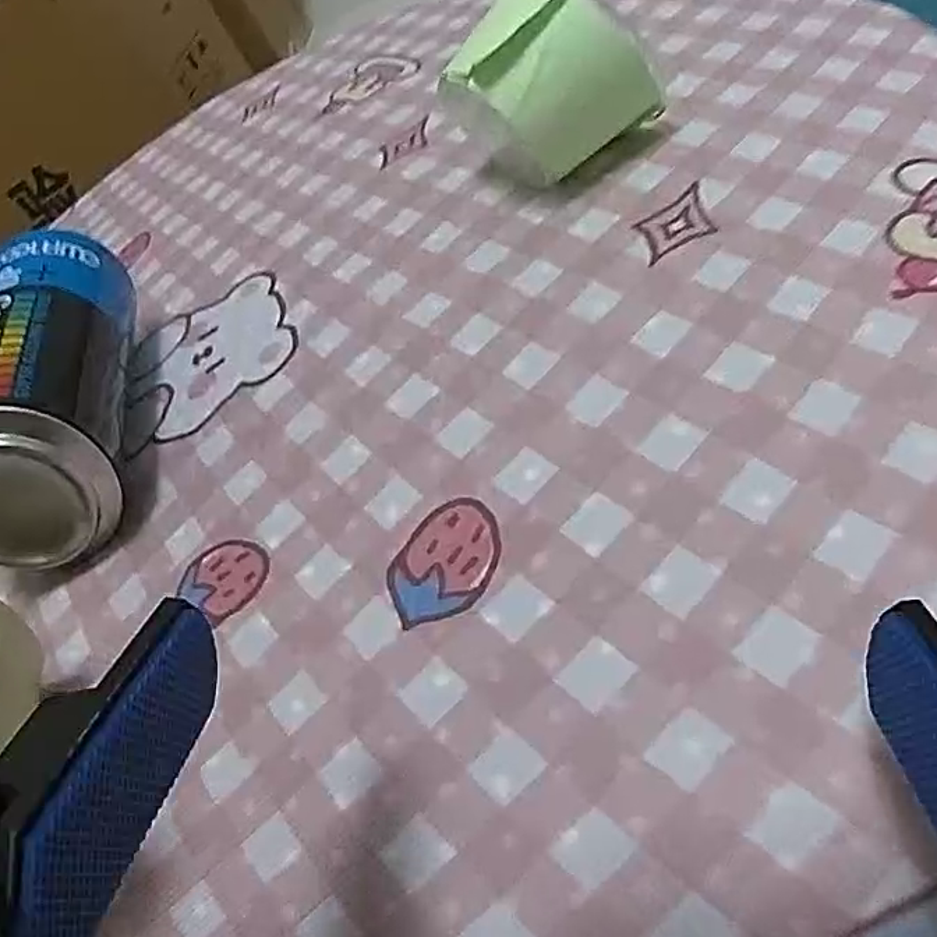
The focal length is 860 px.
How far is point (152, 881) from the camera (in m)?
0.154
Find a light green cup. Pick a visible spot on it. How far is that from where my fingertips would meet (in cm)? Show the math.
Where the fingertips would meet: pixel (541, 611), depth ≈ 12.9 cm
Light green cup: pixel (547, 81), depth ≈ 23.7 cm
Forward = object depth - fingertip depth = 23.7 - 12.9 = 10.8 cm
Right of the fingertips ≈ 0.3 cm
Down from the fingertips ≈ -12.0 cm
Straight-line distance = sqrt(forward^2 + right^2 + down^2) = sqrt(10.8^2 + 0.3^2 + (-12.0)^2) = 16.1 cm
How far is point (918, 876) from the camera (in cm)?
10.8
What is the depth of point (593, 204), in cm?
25.8
